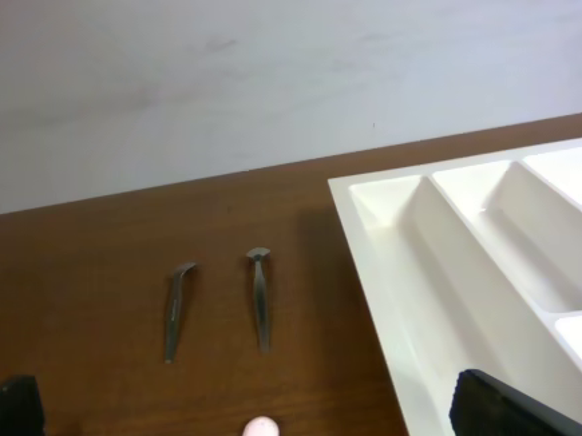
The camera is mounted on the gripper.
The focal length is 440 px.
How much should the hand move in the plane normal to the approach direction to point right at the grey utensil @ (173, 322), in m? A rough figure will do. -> Left by 0.07 meters and down by 0.15 meters
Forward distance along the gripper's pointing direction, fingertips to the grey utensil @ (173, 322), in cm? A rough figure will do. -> ~23 centimeters
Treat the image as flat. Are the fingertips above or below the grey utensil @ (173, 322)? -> Below
